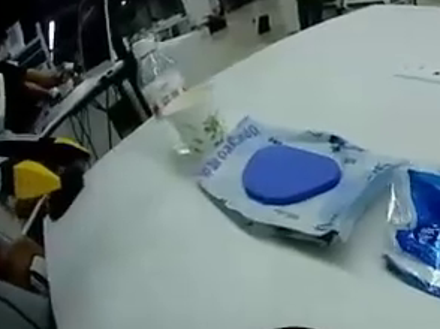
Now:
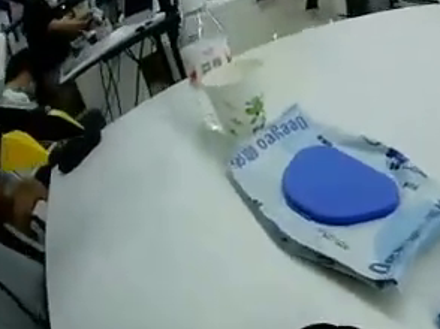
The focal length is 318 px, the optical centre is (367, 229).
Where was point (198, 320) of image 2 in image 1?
[183, 304]
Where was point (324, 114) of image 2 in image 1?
[273, 119]
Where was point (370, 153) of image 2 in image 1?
[315, 143]
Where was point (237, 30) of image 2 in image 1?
[193, 65]
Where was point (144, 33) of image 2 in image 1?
[107, 82]
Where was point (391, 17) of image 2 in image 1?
[331, 25]
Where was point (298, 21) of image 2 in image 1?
[251, 46]
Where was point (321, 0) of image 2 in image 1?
[271, 22]
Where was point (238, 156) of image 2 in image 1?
[204, 168]
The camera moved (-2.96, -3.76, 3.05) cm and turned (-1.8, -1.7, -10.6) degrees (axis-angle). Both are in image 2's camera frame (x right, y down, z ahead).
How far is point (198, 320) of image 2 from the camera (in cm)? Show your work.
Match in image 1: (183, 304)
Lens distortion: too large to triangulate
Depth ≈ 19.0 cm
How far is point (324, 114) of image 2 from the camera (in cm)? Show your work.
Match in image 1: (273, 119)
Lens distortion: too large to triangulate
Depth ≈ 35.5 cm
